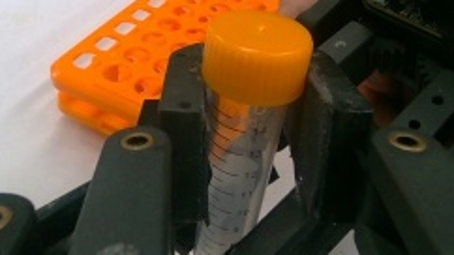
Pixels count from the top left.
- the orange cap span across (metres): 0.02
